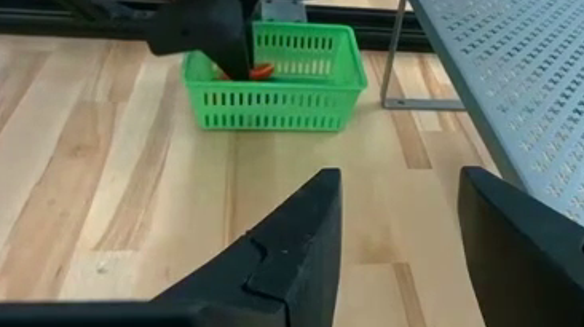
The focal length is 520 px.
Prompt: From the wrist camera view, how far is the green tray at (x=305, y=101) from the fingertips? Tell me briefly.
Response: The green tray at (x=305, y=101) is 33.8 cm away.

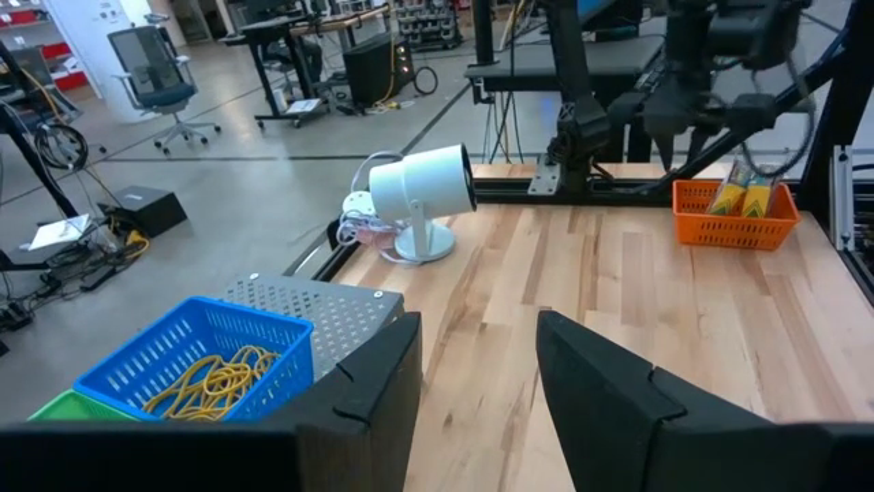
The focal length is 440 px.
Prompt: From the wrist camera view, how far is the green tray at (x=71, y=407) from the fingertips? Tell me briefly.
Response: The green tray at (x=71, y=407) is 38.1 cm away.

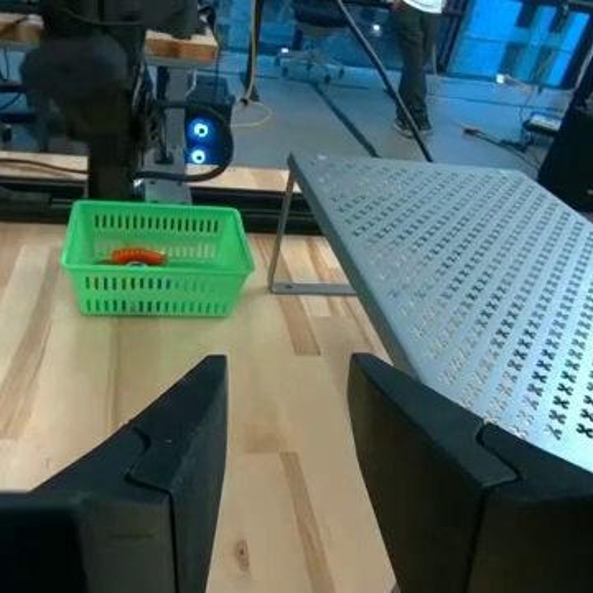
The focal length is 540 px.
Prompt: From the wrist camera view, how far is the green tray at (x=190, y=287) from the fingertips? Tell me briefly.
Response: The green tray at (x=190, y=287) is 33.9 cm away.

